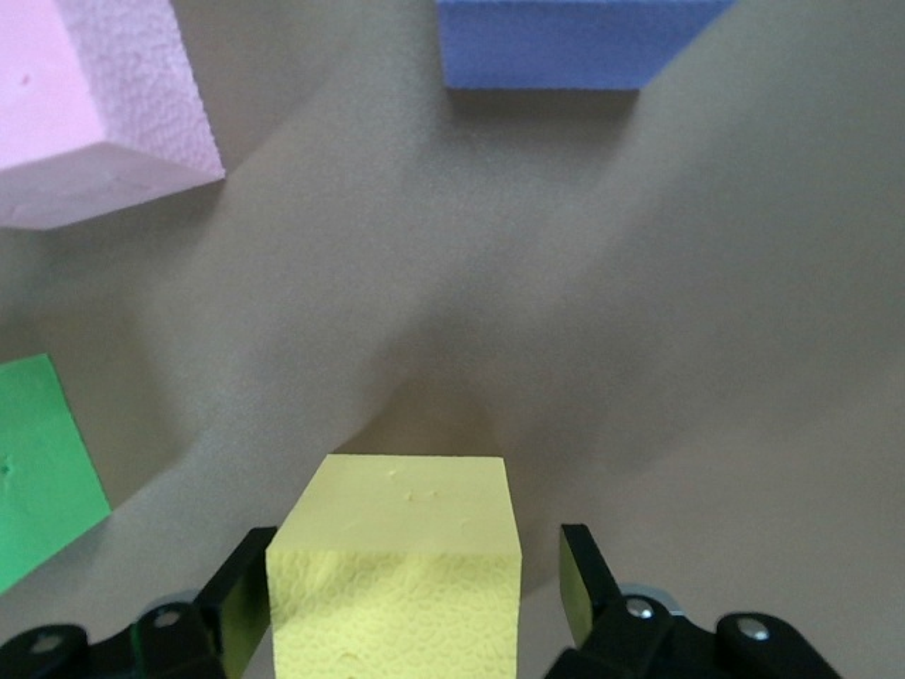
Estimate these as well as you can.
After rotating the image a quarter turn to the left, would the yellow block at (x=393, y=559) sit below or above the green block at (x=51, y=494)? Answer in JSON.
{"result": "above"}
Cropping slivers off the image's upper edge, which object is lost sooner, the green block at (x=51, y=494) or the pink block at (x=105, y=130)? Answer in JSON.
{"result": "the pink block"}
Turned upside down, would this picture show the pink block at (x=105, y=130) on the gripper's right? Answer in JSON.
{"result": "yes"}
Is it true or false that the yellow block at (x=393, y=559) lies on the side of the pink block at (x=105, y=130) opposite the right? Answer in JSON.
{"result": "false"}
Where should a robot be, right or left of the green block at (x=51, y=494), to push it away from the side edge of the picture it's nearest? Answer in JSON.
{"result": "left"}
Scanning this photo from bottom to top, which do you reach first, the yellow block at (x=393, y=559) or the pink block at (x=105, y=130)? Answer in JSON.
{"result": "the yellow block"}
